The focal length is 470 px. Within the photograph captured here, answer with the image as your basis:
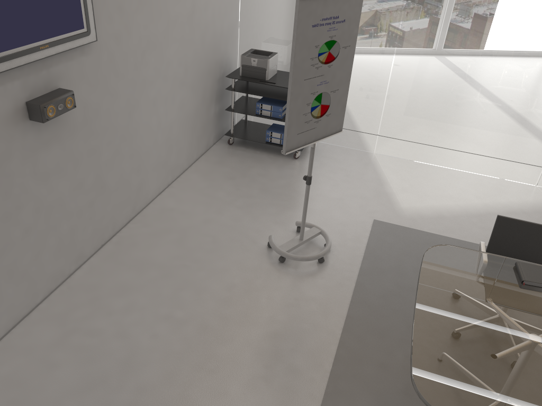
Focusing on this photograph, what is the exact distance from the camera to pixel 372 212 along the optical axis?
15.4 ft

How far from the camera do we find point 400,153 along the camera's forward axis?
18.9 feet

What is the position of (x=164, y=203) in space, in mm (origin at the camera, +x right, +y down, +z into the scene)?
(-1039, 3, 4595)

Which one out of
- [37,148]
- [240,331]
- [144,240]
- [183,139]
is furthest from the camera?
[183,139]

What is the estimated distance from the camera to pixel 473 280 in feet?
9.16

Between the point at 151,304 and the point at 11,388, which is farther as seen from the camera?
the point at 151,304

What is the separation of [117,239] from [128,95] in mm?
1225

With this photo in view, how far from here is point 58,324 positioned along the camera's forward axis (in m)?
3.22

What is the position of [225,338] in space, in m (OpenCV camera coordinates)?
(-0.31, 0.93, 3.23)

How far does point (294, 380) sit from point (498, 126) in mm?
3843

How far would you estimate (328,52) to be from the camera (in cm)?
321

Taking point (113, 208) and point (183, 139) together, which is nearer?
point (113, 208)

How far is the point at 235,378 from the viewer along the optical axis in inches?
116

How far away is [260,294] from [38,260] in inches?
62.9

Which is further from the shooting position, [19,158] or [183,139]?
[183,139]

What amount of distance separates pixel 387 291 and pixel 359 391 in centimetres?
100

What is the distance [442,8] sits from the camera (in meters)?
4.85

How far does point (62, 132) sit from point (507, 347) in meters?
3.00

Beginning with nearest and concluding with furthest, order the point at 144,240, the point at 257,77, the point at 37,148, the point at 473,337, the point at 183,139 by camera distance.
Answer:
the point at 473,337, the point at 37,148, the point at 144,240, the point at 183,139, the point at 257,77

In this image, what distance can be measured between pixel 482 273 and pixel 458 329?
0.56 metres

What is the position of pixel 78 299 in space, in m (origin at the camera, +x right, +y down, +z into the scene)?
(-1.41, 0.71, 3.44)

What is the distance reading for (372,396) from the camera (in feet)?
9.55

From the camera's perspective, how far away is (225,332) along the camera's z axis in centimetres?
327
